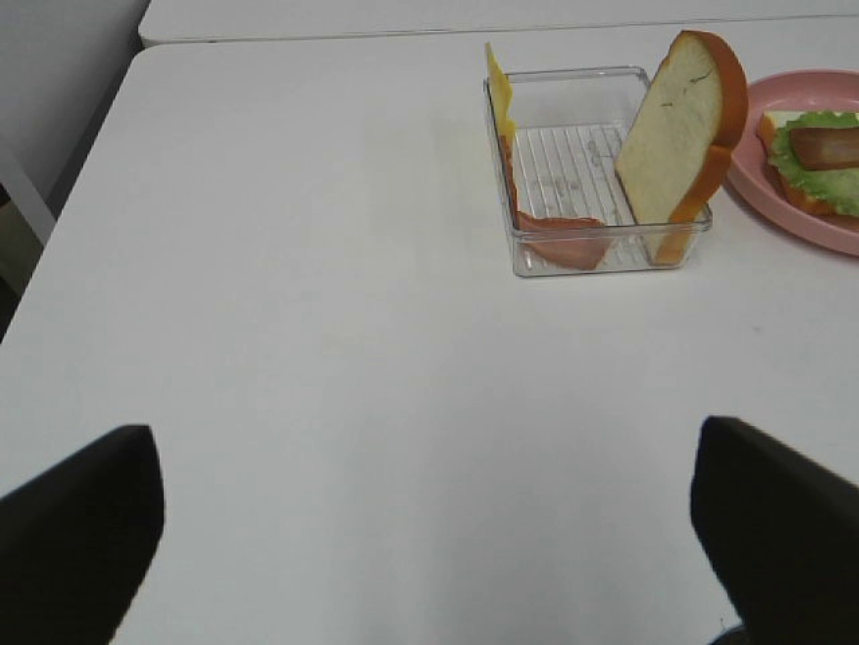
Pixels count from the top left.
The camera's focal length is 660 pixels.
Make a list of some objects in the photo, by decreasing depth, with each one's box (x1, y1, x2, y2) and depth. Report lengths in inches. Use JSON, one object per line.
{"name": "bread slice", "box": [757, 110, 859, 230], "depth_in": 21.4}
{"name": "pink plate", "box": [727, 70, 859, 255], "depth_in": 21.0}
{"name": "clear plastic basket", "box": [485, 67, 711, 277], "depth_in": 20.5}
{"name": "yellow cheese slice", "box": [485, 43, 515, 145], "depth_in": 19.9}
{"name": "green lettuce leaf", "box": [768, 112, 859, 218], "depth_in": 19.2}
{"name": "bread slice", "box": [615, 31, 748, 265], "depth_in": 17.2}

